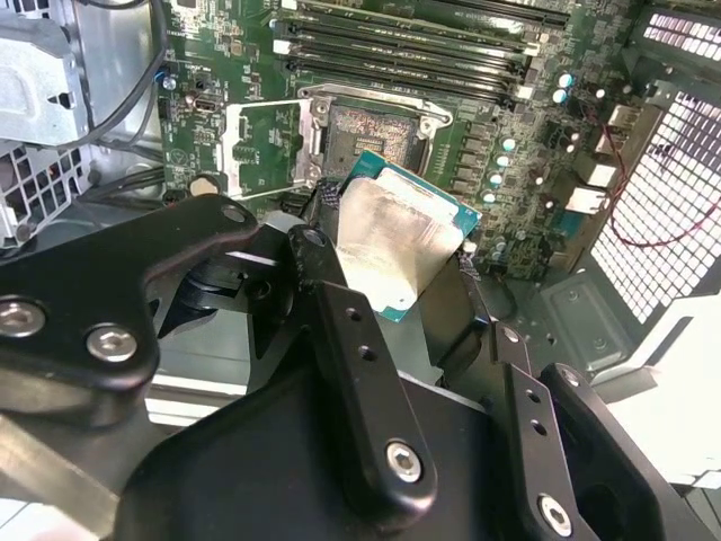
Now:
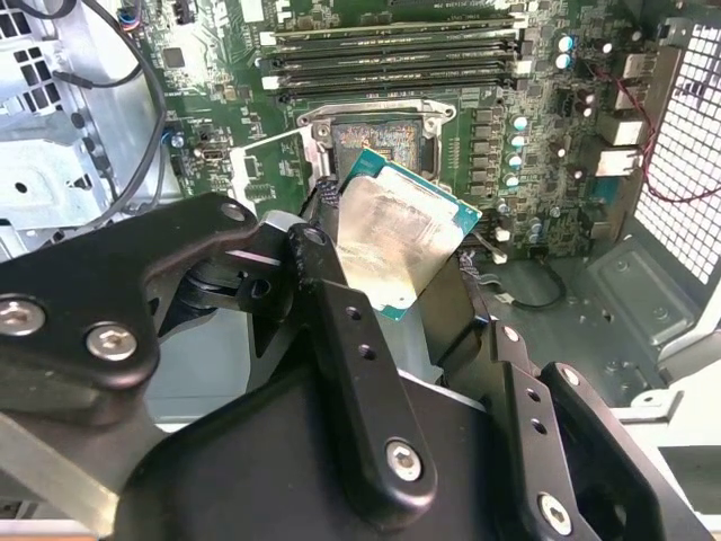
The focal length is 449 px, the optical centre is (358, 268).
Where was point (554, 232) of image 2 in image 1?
[515, 254]
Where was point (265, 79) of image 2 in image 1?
[276, 42]
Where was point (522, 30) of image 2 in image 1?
[529, 58]
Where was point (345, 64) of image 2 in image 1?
[358, 48]
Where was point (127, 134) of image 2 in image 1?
[115, 62]
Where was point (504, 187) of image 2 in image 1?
[480, 202]
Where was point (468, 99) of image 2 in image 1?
[466, 111]
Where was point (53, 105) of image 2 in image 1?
[40, 11]
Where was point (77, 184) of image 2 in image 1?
[58, 100]
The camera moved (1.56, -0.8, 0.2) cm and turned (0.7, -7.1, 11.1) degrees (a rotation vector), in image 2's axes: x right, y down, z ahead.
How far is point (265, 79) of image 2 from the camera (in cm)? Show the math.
Same point in image 1: (276, 42)
Lens distortion: small
Corrected for the turn = (276, 42) rotated by (-0.7, 7.1, -11.1) degrees = (292, 67)
Shift in x = 292 - 265 = 27 px
Pixels from centre = 292 - 358 = -66 px
Depth = (focal length * move right - pixels from centre * move ahead) / shift = (449 * 1.56 - (-66) * 0.2) / 27 = (700.44 - (-13.2)) / 27 = 713.64 / 27 = 26.4 cm
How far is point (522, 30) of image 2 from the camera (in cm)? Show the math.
Same point in image 1: (529, 58)
Lens distortion: small
Corrected for the turn = (529, 58) rotated by (-0.7, 7.1, -11.1) degrees = (548, 18)
Shift in x = 548 - 522 = 26 px
Pixels from centre = 548 - 358 = 190 px
Depth = (focal length * move right - pixels from centre * move ahead) / shift = (449 * 1.56 - 190 * 0.2) / 26 = (700.44 - 38) / 26 = 662.44 / 26 = 25.5 cm
